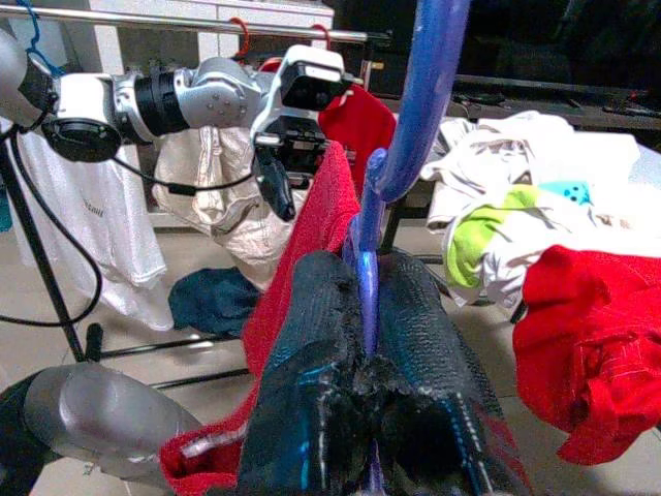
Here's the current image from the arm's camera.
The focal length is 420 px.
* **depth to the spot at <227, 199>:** 88.5 cm.
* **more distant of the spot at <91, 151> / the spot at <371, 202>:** The spot at <91, 151>.
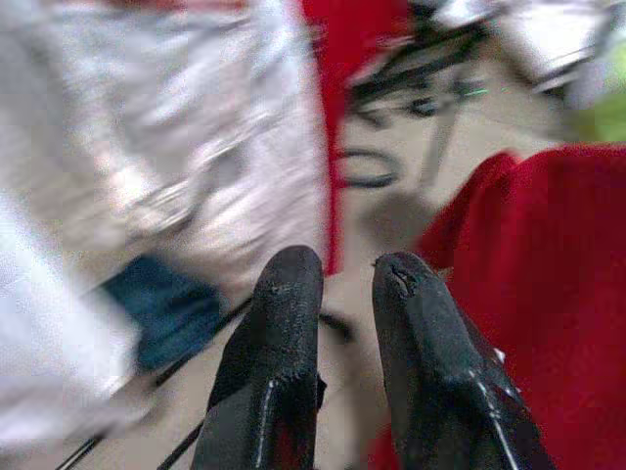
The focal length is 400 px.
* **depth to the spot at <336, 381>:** 87.1 cm.
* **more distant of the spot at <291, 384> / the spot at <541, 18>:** The spot at <541, 18>.
